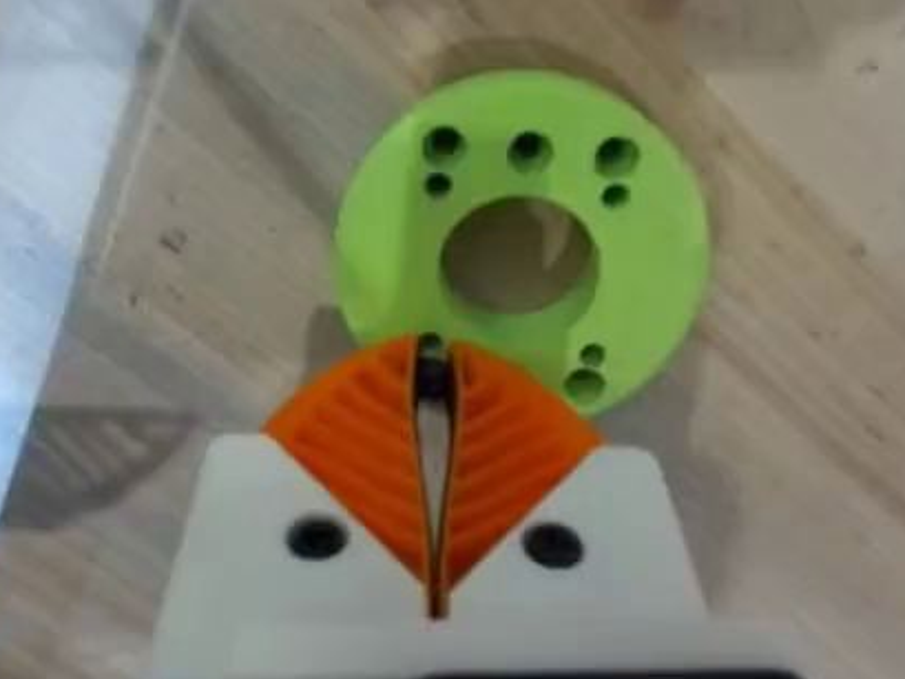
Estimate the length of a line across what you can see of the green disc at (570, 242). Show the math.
Real size: about 8.6 cm
Endpoints: (358, 176), (702, 284)
Size in the image = sqrt((702 - 358)^2 + (284 - 176)^2) = 361 px
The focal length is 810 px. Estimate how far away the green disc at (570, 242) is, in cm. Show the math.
Depth = focal length * real size / size in the image = 810 * 8.6 / 361 = 19.3 cm
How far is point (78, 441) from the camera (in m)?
0.243
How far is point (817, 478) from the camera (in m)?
0.234
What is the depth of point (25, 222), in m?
0.217
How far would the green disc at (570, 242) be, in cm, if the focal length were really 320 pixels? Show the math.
Depth = focal length * real size / size in the image = 320 * 8.6 / 361 = 7.6 cm
